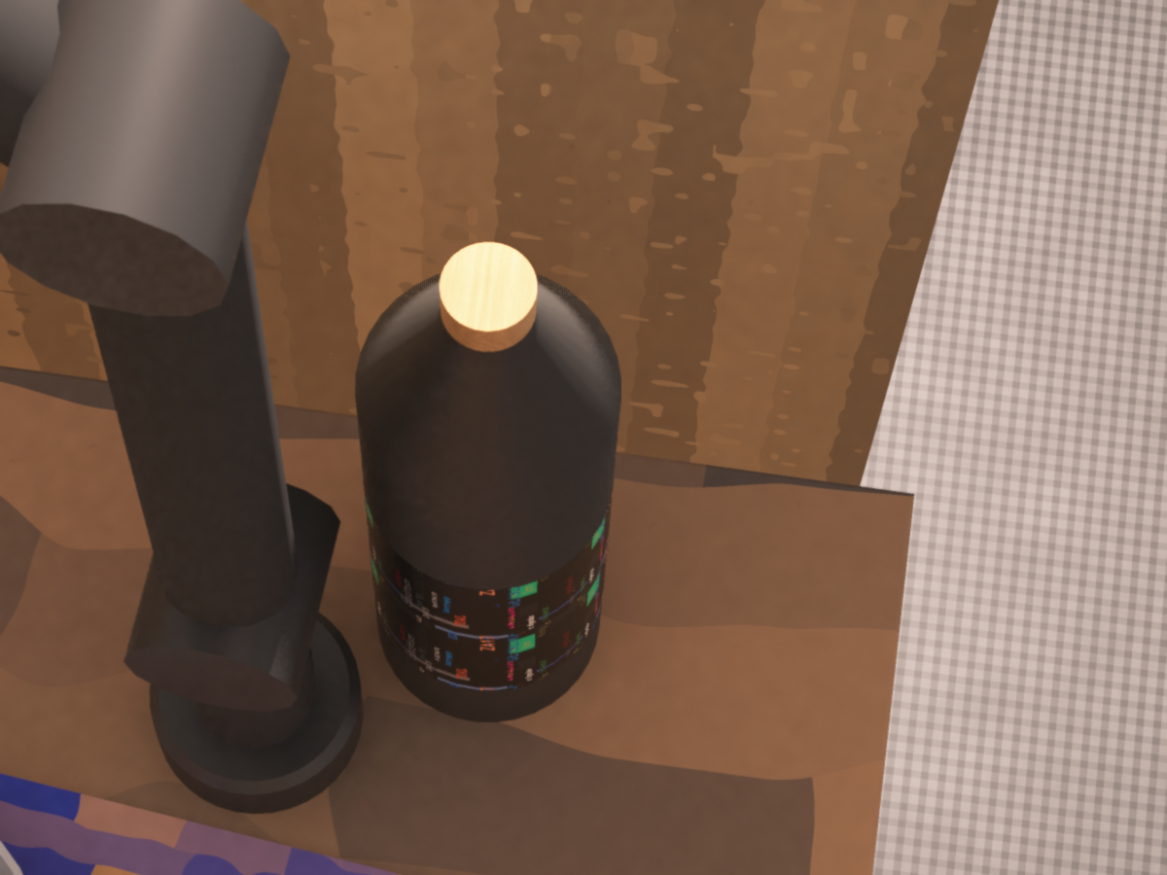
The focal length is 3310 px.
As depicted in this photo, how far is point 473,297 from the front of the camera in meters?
1.017

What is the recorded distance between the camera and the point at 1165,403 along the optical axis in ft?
7.765

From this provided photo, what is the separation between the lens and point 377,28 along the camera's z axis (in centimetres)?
148.2

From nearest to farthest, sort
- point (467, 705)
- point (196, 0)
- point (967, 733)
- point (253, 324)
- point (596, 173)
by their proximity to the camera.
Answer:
point (196, 0) < point (253, 324) < point (467, 705) < point (596, 173) < point (967, 733)

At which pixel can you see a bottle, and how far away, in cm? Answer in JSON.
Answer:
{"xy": [488, 483], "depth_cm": 106.7}

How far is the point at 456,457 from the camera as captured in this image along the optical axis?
3.483 feet

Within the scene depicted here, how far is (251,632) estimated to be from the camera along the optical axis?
1.119 metres

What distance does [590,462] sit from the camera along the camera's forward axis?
1081mm

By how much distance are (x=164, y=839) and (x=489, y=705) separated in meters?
0.134

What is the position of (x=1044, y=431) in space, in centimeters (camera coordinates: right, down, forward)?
(32.8, -0.4, 235.6)

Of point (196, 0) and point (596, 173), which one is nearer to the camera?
point (196, 0)

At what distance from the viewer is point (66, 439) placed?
1.330 m

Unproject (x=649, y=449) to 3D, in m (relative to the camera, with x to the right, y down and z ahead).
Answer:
(0.038, 0.007, 1.897)

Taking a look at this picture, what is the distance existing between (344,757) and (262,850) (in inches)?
1.87

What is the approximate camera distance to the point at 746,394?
180.4 cm

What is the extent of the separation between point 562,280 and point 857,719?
46.5cm

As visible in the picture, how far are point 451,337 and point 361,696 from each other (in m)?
0.275

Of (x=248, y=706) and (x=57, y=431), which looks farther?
(x=57, y=431)
